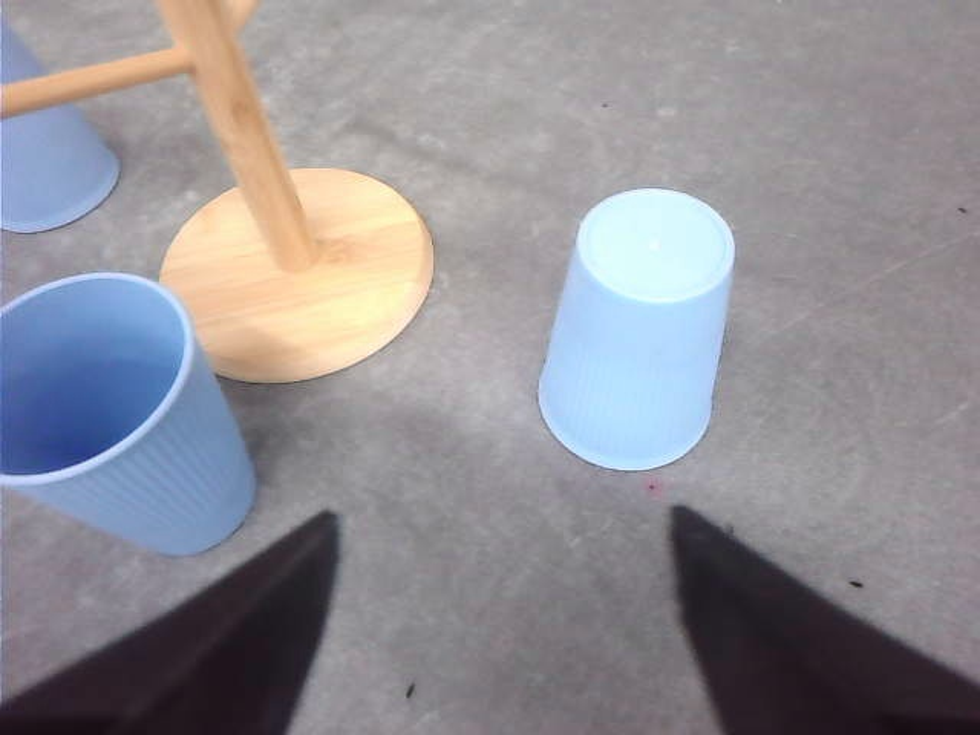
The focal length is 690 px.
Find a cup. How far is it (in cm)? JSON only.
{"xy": [150, 420], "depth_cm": 22.0}
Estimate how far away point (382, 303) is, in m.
0.36
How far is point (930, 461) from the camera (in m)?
0.32
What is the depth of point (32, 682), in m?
0.28
